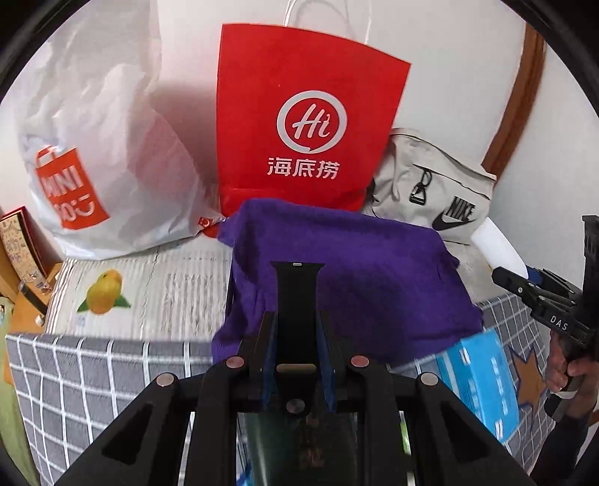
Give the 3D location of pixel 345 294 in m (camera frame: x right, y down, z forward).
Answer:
(0.063, 0.044, 0.279)

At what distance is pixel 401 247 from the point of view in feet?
1.15

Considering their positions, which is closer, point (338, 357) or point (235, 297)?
point (338, 357)

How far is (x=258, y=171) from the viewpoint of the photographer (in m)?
0.28

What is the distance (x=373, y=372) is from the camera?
2.79 inches

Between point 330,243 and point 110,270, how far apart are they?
0.32 m

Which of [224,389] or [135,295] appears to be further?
[135,295]

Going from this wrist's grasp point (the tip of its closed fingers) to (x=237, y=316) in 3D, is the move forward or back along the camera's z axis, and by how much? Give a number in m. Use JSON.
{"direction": "forward", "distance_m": 0.084}

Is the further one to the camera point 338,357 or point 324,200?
point 324,200

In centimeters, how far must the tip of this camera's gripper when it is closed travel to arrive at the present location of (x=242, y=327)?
10.1

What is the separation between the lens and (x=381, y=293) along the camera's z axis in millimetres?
291

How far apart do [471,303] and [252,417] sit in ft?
1.07

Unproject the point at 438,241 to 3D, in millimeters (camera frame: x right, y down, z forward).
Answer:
(251, -32, 346)

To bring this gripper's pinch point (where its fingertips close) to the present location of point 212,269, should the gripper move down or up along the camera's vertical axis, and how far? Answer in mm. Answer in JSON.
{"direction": "up", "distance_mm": 22}

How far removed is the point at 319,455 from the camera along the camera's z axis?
0.378 ft

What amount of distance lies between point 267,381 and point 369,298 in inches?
9.17

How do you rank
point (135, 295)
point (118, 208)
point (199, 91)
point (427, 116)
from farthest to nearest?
point (427, 116) → point (199, 91) → point (135, 295) → point (118, 208)

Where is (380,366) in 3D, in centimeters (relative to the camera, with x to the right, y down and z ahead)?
(3.1, 4.0, 7.4)

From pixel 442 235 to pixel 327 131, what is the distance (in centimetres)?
30.2

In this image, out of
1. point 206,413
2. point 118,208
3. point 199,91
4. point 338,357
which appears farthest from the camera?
point 199,91

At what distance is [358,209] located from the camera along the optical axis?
371mm

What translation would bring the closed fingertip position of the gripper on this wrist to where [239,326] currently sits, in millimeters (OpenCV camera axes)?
(-53, 30, 78)

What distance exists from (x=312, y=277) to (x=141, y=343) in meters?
0.19

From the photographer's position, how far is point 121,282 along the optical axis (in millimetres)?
230

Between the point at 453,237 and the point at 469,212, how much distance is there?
64mm

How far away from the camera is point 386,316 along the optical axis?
0.878 ft

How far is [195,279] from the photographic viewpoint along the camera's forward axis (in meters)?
0.26
